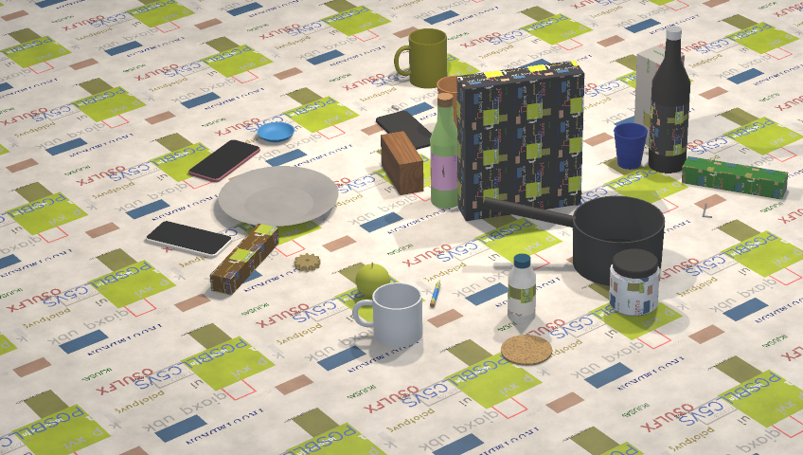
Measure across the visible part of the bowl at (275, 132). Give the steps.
Actual size: about 7.5 cm
Edges: (258, 132), (294, 132)
Apparent size = 294 - 258 = 36 px
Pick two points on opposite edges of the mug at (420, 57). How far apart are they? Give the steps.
Actual size: about 12.9 cm
Edges: (420, 29), (420, 87)
Apparent size = 87 - 29 = 58 px
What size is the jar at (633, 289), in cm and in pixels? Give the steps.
Actual size: about 11.9 cm
Edges: (632, 316), (636, 249)
Apparent size = sqrt((636 - 632)^2 + (316 - 249)^2) = 67 px
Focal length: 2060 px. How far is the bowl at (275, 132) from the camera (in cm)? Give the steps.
Depth = focal length * actual size / apparent size = 2060 * 7.5 / 36 = 429.2 cm
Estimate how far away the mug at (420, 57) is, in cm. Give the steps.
Depth = focal length * actual size / apparent size = 2060 * 12.9 / 58 = 458.2 cm
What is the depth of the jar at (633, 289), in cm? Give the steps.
Depth = focal length * actual size / apparent size = 2060 * 11.9 / 67 = 365.9 cm
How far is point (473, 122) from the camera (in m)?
3.885
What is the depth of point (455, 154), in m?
3.982
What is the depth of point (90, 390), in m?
3.537
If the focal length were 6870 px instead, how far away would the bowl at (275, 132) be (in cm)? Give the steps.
Depth = focal length * actual size / apparent size = 6870 * 7.5 / 36 = 1431.2 cm
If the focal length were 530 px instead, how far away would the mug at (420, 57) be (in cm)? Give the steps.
Depth = focal length * actual size / apparent size = 530 * 12.9 / 58 = 117.9 cm
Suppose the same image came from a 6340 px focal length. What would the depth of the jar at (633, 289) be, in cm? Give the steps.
Depth = focal length * actual size / apparent size = 6340 * 11.9 / 67 = 1126.1 cm
